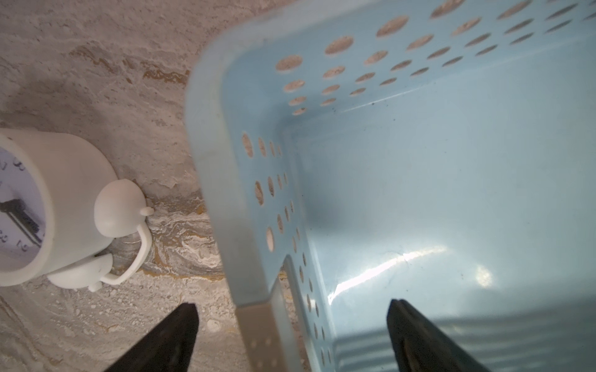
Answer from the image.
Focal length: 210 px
The 3D distance between the point at (210, 25) and the point at (387, 250) comes to 0.172 m.
From where the picture was taken, the point at (469, 277) is about 0.130 m away.
The distance from the camera to the point at (512, 205) comes out to 0.123 m.
Out of the point at (387, 250) and the point at (173, 286), closest to the camera is the point at (387, 250).
